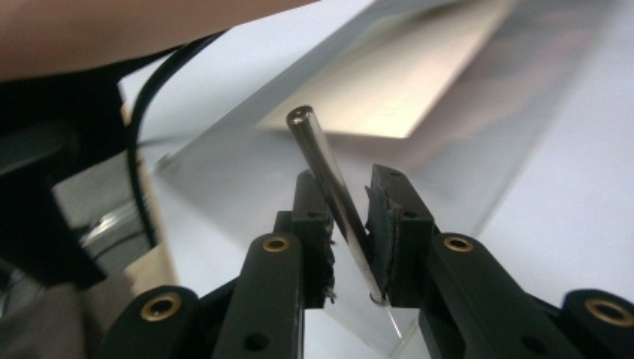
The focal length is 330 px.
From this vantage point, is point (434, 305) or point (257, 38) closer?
point (434, 305)

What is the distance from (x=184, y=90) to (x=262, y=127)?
16.2 cm

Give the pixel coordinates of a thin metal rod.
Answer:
(322, 157)

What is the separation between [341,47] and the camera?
35.6 centimetres

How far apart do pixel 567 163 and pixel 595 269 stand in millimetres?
67

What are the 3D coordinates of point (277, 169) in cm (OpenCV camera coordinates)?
(-3.2, -0.8, 26.9)

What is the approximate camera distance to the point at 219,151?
30.7cm

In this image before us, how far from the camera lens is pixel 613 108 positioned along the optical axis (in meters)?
0.20

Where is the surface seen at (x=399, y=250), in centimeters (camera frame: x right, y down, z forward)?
(2.0, 1.7, 7.7)

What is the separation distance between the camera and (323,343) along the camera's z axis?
16.7 cm

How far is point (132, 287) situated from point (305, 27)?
0.36m

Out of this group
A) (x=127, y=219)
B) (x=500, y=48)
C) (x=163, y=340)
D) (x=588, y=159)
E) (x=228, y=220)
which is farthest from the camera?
(x=127, y=219)

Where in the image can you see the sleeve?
[449, 141]

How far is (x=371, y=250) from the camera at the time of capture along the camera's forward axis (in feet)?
0.30

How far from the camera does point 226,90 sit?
0.38 meters

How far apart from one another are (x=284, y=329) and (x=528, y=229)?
0.521 feet

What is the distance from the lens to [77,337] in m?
0.26

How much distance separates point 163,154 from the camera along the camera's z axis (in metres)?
0.33

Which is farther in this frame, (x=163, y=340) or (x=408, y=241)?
(x=408, y=241)
